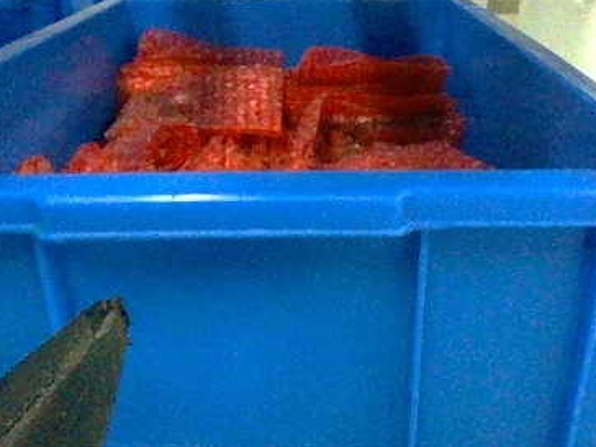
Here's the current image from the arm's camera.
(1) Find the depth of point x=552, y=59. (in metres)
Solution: 0.380 metres
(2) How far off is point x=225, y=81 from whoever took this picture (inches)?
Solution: 22.5 inches
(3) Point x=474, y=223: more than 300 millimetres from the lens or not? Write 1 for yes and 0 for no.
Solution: 0
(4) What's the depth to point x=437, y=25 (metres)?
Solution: 0.647 metres
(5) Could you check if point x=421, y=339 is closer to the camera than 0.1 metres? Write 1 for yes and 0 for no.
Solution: 0
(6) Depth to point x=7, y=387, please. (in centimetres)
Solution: 8.0 centimetres
